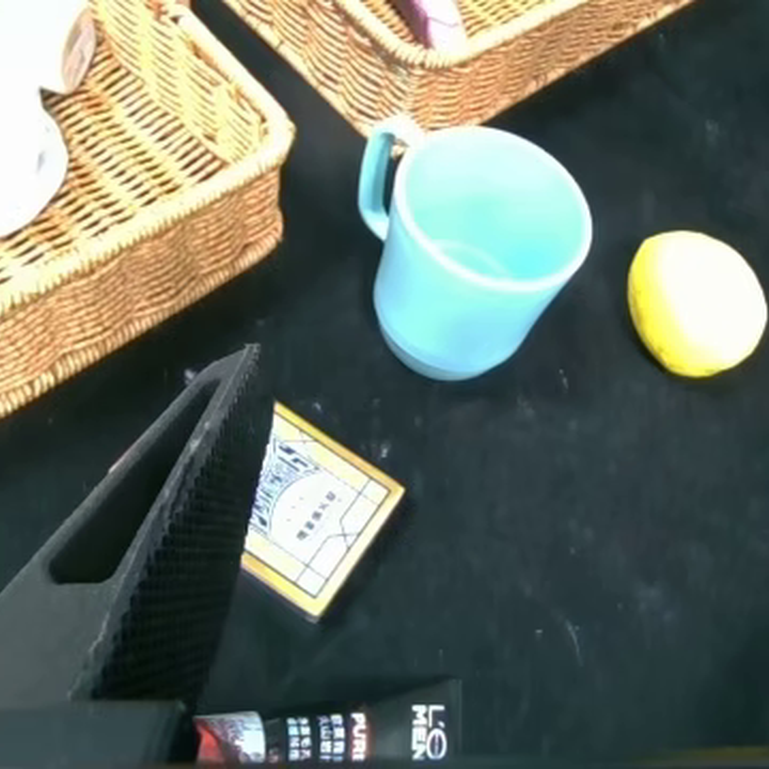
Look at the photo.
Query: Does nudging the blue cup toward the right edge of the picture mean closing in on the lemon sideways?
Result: yes
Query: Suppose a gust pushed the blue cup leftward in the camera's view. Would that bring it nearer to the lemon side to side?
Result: no
